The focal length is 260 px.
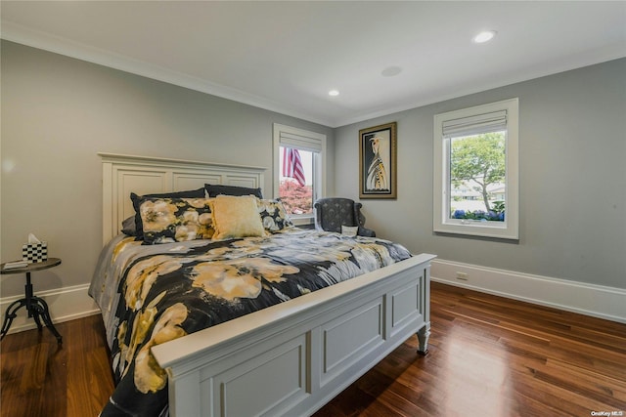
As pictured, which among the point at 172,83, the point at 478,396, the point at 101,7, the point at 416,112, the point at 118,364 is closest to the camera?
the point at 118,364

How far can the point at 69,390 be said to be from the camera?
1477mm

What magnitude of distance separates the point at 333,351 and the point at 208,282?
70cm

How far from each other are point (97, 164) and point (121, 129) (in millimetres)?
404

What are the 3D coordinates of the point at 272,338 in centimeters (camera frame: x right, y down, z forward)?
(-16, 51, 103)

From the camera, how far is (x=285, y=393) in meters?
1.11

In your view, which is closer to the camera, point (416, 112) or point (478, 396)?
point (478, 396)

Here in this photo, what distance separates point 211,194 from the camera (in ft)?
8.93

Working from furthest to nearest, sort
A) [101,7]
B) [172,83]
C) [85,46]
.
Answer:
[172,83] > [85,46] > [101,7]

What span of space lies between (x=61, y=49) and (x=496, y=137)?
435 cm

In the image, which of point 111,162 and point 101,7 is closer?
point 101,7

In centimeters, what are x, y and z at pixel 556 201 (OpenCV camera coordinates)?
(242, -7, 264)

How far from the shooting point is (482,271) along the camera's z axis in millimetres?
3078

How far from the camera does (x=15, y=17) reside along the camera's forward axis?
1936mm

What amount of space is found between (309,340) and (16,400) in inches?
63.8

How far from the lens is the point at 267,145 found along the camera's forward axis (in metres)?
3.68

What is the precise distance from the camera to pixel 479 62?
2.56 metres

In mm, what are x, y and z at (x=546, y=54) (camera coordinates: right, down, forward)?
(2127, -1409, 2410)

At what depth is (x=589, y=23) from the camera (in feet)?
6.54

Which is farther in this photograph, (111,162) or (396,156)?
(396,156)

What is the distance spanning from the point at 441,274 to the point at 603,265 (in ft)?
4.77

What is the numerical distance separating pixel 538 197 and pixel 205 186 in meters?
3.47

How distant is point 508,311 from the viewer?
257 cm
